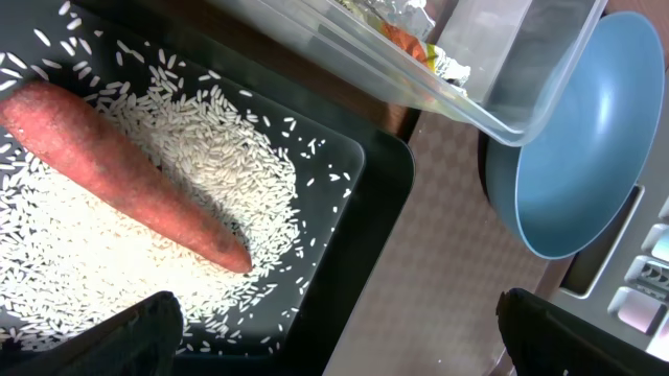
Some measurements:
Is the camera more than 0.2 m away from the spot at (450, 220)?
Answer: Yep.
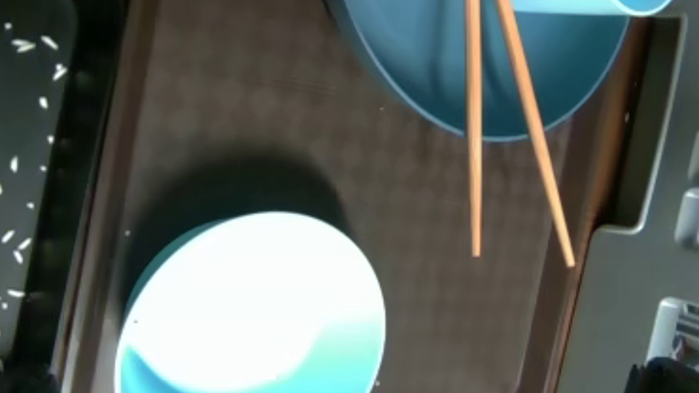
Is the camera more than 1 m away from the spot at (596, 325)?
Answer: Nope.
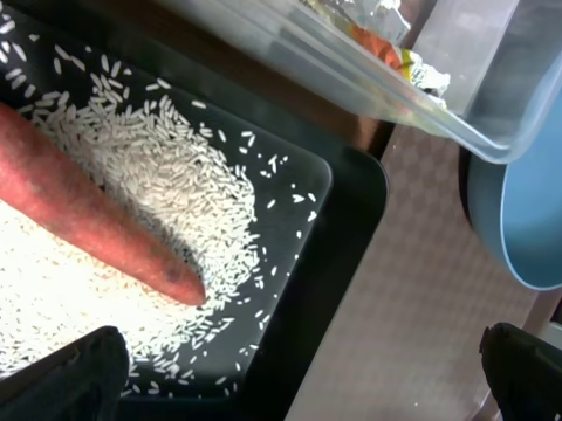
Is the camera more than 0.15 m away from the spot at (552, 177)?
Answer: Yep.
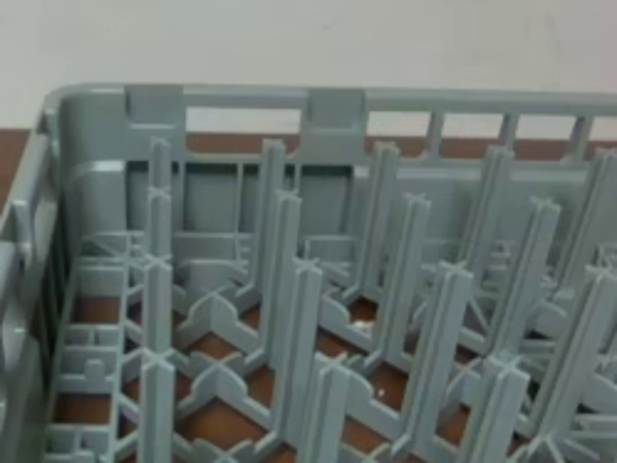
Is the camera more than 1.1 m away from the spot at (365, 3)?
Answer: Nope.
